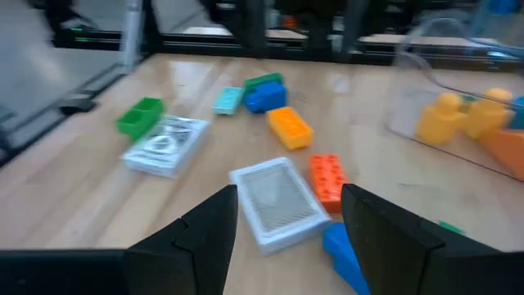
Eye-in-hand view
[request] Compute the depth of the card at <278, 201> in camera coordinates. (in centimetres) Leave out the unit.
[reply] 25.2
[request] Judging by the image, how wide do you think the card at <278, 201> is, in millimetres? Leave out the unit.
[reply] 68
